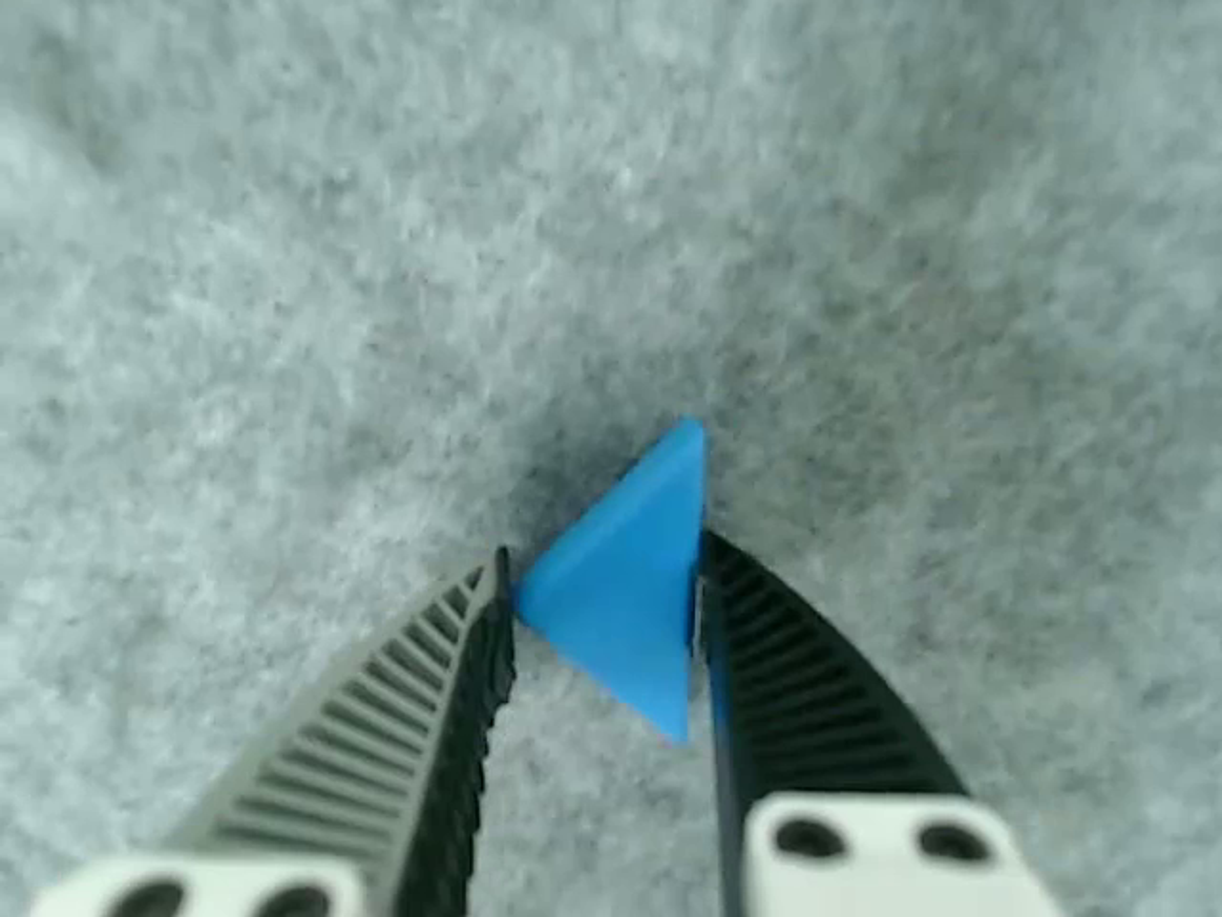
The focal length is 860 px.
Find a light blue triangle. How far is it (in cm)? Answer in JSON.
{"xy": [631, 574], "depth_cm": 11.4}
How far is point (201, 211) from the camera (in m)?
0.101
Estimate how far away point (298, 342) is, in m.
0.107
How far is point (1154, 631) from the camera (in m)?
0.124
